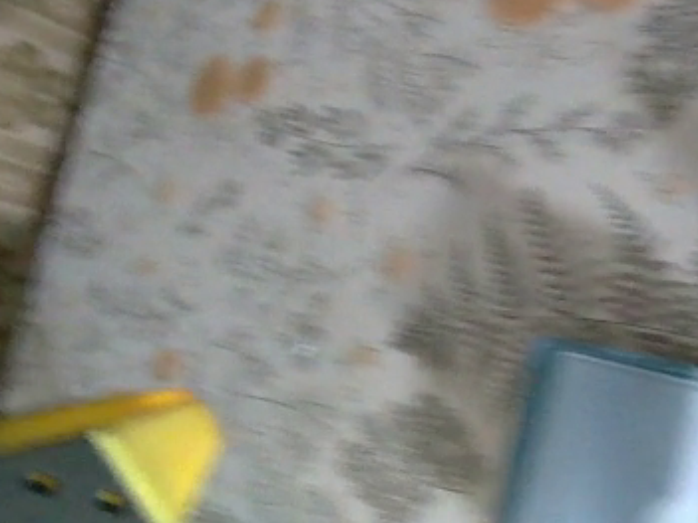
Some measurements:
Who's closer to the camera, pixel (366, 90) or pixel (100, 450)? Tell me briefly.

pixel (100, 450)

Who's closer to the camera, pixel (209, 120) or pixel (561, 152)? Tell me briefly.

pixel (561, 152)

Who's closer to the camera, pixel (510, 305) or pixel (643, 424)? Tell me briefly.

pixel (643, 424)

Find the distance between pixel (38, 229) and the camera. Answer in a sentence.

Pixel (38, 229) sits about 643 millimetres away.

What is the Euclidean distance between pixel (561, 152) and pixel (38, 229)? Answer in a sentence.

It comes to 477 millimetres.

